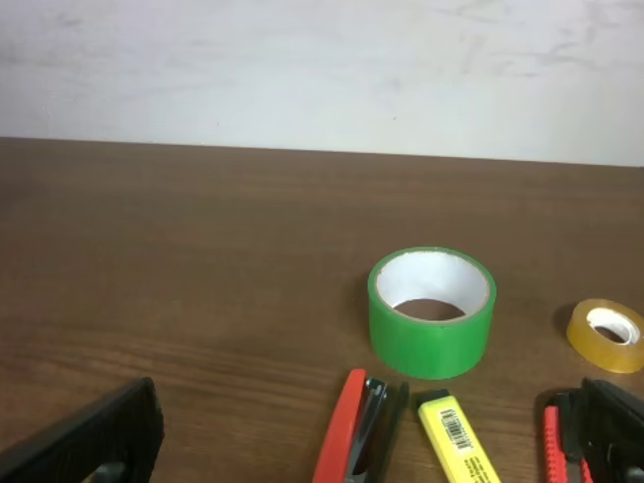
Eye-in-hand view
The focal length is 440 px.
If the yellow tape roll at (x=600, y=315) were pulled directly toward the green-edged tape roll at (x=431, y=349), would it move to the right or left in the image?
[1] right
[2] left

[2]

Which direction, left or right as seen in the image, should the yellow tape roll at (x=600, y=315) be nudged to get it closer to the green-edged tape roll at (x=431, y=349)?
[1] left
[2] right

[1]

